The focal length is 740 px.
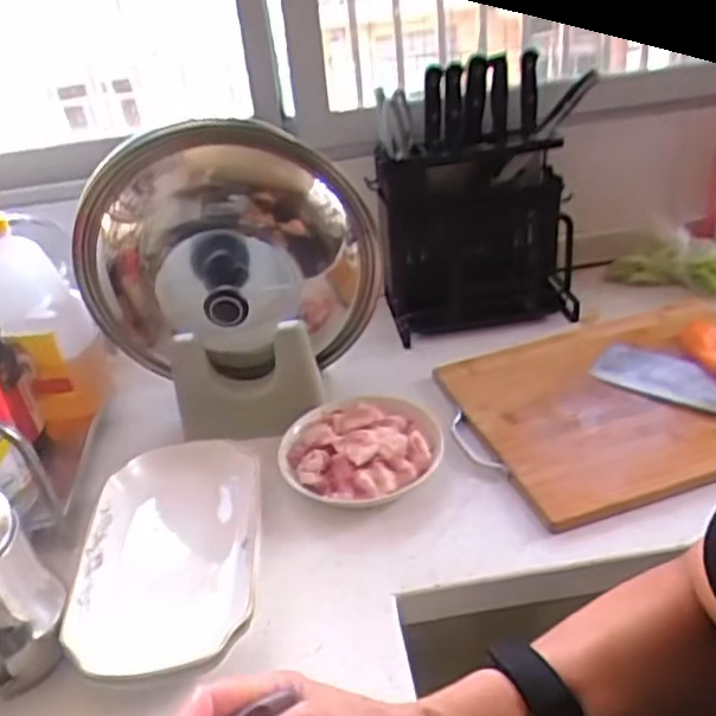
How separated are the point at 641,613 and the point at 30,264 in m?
0.717

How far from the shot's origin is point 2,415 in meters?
0.769

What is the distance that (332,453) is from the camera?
2.616 ft

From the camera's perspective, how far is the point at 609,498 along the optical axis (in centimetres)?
73.4

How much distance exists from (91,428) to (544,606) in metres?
0.562

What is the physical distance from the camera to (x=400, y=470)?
77.8 centimetres

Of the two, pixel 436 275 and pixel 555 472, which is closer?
pixel 555 472

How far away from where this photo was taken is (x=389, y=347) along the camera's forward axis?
998mm

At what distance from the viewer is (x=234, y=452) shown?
808mm

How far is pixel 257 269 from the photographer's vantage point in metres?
0.878

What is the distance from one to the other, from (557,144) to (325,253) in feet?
1.077

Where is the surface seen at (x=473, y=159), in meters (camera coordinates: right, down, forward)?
(0.144, -0.248, 0.929)

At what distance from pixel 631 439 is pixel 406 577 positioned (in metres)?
0.289

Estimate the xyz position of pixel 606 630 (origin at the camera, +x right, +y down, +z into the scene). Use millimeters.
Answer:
(130, 142, 388)

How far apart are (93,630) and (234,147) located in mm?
471

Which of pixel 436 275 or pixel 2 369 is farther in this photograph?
pixel 436 275

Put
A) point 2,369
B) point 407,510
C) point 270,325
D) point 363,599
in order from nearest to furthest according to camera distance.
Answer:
point 363,599 → point 407,510 → point 2,369 → point 270,325

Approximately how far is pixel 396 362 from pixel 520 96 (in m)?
0.367

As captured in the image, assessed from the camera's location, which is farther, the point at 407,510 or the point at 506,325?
the point at 506,325

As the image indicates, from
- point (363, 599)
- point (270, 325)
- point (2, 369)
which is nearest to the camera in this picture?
point (363, 599)

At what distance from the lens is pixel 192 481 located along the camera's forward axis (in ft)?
2.616

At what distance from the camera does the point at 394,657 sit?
2.042ft

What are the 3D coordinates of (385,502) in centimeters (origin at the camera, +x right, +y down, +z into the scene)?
(2.8, 14.5, 74.9)
